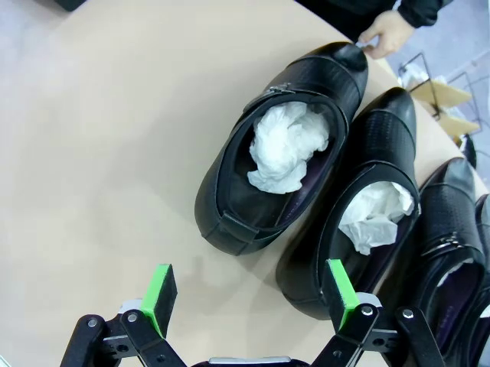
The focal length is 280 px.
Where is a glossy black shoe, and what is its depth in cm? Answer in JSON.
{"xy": [325, 70], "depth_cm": 24.0}
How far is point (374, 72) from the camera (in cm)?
31.2
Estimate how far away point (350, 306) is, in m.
0.096
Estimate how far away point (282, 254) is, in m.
0.261
